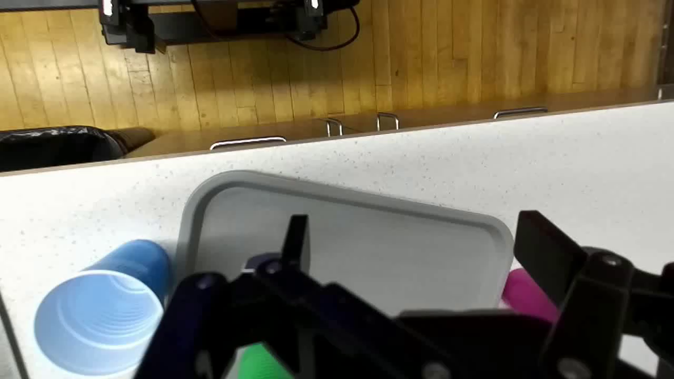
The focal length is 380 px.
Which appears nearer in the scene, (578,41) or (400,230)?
(400,230)

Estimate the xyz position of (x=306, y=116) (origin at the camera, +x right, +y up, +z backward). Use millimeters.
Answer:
(-118, 239, -1337)

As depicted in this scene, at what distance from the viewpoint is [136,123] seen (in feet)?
4.026

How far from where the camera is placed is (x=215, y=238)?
41.8 centimetres

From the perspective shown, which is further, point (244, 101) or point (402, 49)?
point (402, 49)

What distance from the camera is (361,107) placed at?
4.513 ft

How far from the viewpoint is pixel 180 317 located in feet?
0.303

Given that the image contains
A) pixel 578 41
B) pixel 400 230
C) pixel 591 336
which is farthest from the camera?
pixel 578 41

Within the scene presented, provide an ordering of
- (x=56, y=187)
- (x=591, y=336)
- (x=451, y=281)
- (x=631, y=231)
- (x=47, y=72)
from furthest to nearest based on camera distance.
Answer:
1. (x=47, y=72)
2. (x=631, y=231)
3. (x=451, y=281)
4. (x=56, y=187)
5. (x=591, y=336)

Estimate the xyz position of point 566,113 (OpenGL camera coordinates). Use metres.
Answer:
(0.297, 0.094, -0.506)

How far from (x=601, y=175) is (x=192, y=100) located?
44.59 inches

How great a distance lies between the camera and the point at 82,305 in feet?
1.115

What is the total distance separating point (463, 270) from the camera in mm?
513

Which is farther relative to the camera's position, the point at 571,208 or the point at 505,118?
the point at 571,208

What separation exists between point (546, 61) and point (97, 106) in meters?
1.617

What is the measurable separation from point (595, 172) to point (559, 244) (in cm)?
49.9

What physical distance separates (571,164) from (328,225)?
1.136ft

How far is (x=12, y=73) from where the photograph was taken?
1.125m

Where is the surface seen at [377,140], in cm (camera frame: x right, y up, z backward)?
(4.3, 5.2, -44.5)

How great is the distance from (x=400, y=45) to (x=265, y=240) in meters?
1.121

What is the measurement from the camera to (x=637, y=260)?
596 mm

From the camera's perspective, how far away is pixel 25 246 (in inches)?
14.72

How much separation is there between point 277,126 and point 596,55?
1.345 m
